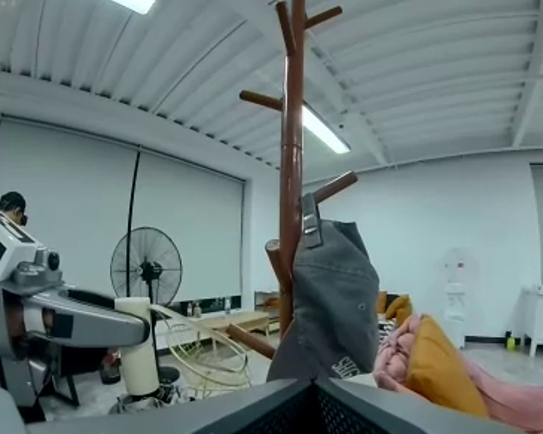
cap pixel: (331,300)
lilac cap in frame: No.
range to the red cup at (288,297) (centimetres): No red cup visible.
